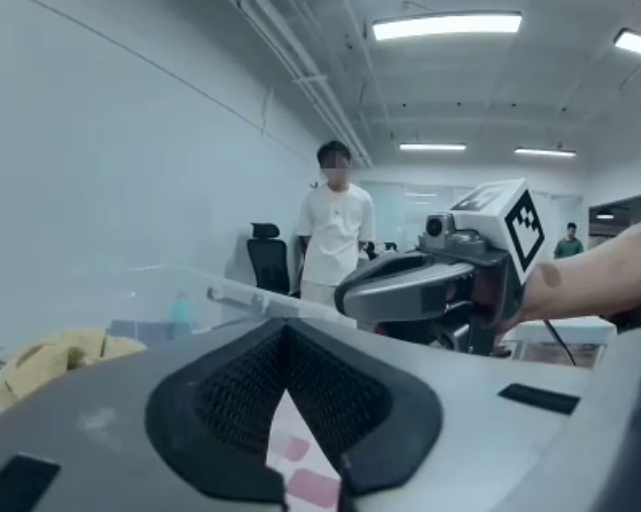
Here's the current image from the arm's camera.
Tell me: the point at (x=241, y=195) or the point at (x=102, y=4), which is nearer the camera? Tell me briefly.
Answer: Going with the point at (x=102, y=4).
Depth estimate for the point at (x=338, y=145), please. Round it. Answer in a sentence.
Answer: It's roughly 141cm from the lens.
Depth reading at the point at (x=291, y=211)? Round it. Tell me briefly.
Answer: Estimated at 318cm.
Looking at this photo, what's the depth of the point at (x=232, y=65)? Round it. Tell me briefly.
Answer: About 168cm from the camera.
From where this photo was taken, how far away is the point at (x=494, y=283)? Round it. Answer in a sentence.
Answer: The camera is 18cm from the point at (x=494, y=283).
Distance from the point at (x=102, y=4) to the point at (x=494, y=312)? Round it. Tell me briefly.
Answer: About 204cm apart.
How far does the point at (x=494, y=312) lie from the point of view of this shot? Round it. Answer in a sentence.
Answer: That's 19cm.
